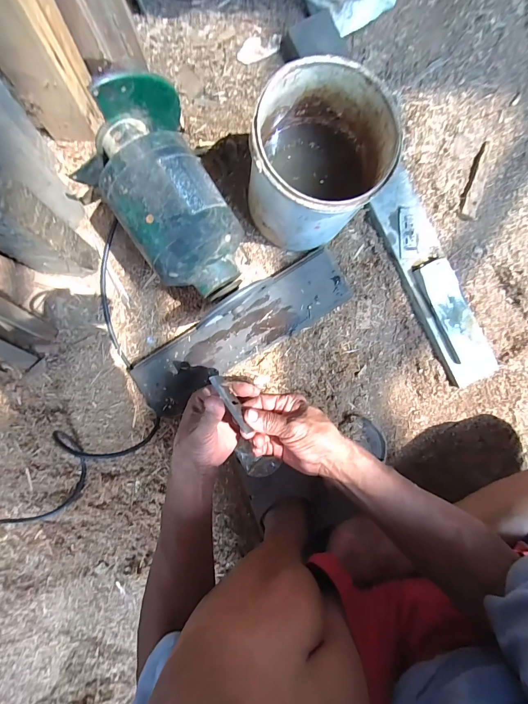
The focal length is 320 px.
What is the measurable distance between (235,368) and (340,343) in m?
0.187

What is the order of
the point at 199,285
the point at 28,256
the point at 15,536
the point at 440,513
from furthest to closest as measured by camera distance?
the point at 15,536
the point at 28,256
the point at 199,285
the point at 440,513

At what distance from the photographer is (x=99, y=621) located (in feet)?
1.844

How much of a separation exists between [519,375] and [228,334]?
1.719 feet

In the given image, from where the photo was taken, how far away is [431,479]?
1.896 feet

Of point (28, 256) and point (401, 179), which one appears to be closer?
point (28, 256)

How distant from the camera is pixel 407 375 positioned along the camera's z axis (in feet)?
1.915

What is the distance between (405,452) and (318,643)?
397 millimetres

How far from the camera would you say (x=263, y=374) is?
545 mm

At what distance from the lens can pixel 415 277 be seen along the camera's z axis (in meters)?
0.542

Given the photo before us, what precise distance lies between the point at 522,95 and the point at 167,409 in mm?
843

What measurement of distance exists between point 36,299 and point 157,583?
467 millimetres

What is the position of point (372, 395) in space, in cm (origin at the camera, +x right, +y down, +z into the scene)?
(19.6, 7.9, 58.6)

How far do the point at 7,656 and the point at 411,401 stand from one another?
788 millimetres

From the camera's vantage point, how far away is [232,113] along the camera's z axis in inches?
21.89

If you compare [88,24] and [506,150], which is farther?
[506,150]

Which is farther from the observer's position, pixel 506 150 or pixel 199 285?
pixel 506 150

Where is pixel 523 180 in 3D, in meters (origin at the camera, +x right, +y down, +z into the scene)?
(0.470, -0.310, 0.588)

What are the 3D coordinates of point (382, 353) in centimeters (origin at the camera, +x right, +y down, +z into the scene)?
(21.2, 0.3, 58.2)

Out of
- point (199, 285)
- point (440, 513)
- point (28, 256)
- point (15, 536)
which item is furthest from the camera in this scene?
point (15, 536)

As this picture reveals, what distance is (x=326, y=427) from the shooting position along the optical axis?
0.373 metres

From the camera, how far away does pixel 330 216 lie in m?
0.422

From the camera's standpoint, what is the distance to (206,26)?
1.820ft
